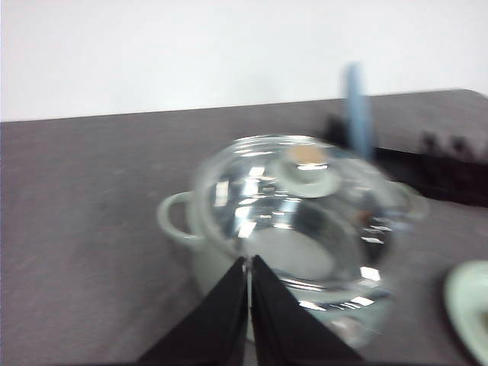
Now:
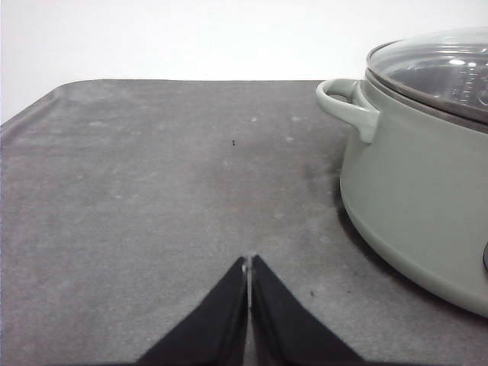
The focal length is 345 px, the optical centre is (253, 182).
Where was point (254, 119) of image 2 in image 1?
[118, 171]
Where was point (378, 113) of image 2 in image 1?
[203, 238]
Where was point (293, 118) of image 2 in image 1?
[154, 166]
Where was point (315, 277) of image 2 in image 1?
hidden
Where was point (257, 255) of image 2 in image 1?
[134, 330]
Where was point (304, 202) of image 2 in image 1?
[168, 266]
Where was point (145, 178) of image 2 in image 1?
[23, 266]
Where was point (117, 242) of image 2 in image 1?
[15, 342]
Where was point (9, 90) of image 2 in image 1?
out of view
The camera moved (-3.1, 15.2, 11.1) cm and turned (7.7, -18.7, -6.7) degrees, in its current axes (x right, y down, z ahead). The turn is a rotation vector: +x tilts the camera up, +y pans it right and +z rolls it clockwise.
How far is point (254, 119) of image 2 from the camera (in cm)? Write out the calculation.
Match in image 1: (118, 171)
Lens distortion: small
With the camera's turn undone = (118, 171) rotated by (-7.7, 18.7, 6.7) degrees = (236, 209)
Parallax in y = 209 − 119 = 90 px
Pixels from centre = 209 − 182 = 27 px
Depth = (focal length × move down − pixels from centre × move ahead) / parallax = (345 × 15.2 − 27 × 11.1) / 90 = (5244 − 299.7) / 90 = 4944.3 / 90 = 54.9 cm
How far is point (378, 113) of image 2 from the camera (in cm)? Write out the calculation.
Match in image 1: (203, 238)
Lens distortion: small
With the camera's turn undone = (203, 238) rotated by (-7.7, 18.7, 6.7) degrees = (307, 288)
Parallax in y = 288 − 113 = 175 px
Pixels from centre = 288 − 182 = 106 px
Depth = (focal length × move down − pixels from centre × move ahead) / parallax = (345 × 15.2 − 106 × 11.1) / 175 = (5244 − 1176.6) / 175 = 4067.4 / 175 = 23.2 cm
